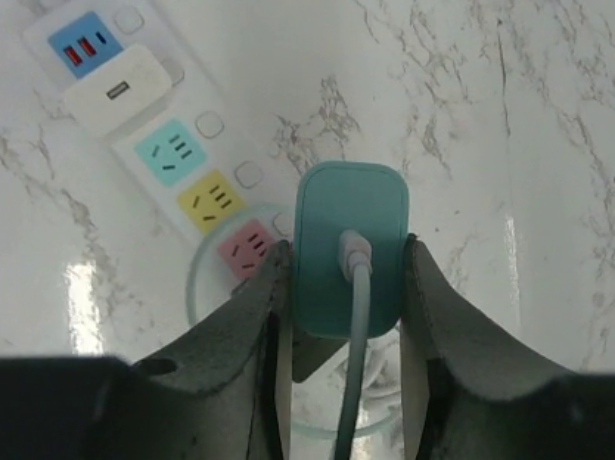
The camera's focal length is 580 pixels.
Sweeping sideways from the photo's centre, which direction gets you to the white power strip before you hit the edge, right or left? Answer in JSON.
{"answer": "left"}

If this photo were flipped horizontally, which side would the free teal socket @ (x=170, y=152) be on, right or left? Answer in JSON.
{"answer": "right"}

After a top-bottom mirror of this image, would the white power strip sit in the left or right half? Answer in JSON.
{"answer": "left"}

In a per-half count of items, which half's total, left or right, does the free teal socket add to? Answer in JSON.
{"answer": "left"}

